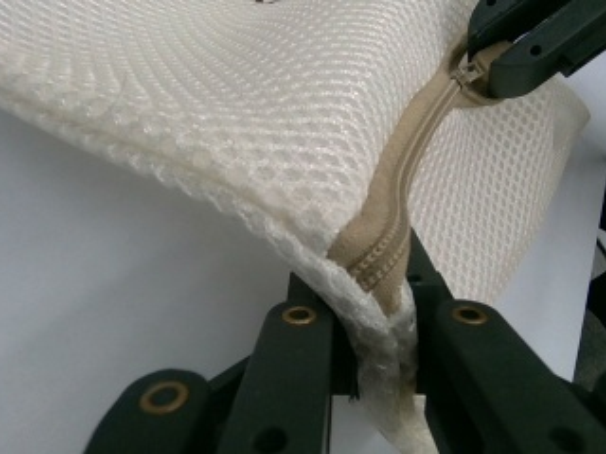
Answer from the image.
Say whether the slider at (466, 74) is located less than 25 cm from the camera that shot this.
yes
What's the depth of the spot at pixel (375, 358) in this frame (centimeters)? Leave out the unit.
7.5
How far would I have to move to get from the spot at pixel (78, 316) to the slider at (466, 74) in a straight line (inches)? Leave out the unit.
5.0
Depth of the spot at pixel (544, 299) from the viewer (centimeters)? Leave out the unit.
16.2
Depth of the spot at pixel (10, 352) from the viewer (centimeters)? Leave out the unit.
8.1
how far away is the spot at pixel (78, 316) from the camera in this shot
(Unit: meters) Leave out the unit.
0.089
